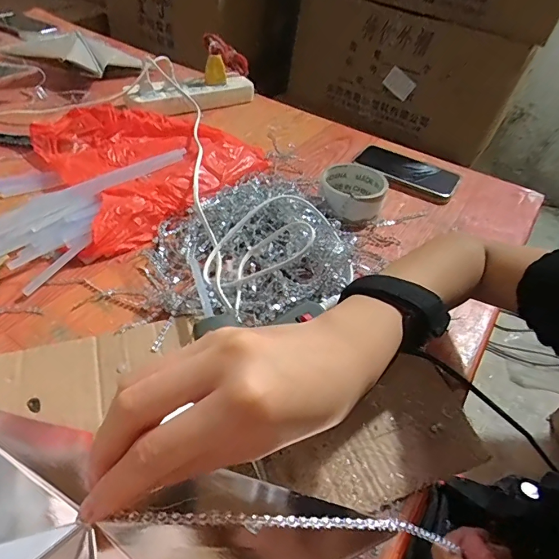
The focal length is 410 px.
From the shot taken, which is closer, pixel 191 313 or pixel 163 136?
pixel 191 313

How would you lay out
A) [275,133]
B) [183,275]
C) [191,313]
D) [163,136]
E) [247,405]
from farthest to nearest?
[275,133]
[163,136]
[183,275]
[191,313]
[247,405]

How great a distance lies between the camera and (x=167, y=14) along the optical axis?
5.834 feet

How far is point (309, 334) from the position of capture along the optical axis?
20.2cm

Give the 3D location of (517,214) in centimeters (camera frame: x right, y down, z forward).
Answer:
(32.9, -9.0, 57.1)

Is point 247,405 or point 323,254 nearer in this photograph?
point 247,405

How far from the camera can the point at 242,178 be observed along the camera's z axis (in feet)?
1.823

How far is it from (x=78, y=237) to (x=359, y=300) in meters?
0.315

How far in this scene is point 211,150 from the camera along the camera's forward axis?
564 mm

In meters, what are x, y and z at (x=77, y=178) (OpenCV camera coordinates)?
(-0.249, -0.125, 0.507)

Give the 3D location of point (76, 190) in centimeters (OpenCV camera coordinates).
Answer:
(-23.9, -10.5, 48.5)

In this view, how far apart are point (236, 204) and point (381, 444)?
0.297m

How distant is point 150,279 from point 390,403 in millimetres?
253

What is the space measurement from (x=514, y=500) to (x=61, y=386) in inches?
16.58

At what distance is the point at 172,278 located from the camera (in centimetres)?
41.3

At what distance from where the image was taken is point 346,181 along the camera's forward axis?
568 millimetres

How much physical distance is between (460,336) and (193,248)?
0.927ft

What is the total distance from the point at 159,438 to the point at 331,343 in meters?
0.089

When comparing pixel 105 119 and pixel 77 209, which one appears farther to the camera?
pixel 105 119

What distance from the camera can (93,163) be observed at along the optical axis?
1.746ft

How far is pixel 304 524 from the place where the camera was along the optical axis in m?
0.188

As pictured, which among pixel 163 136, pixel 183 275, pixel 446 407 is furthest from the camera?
pixel 163 136

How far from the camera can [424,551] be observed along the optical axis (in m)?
0.400
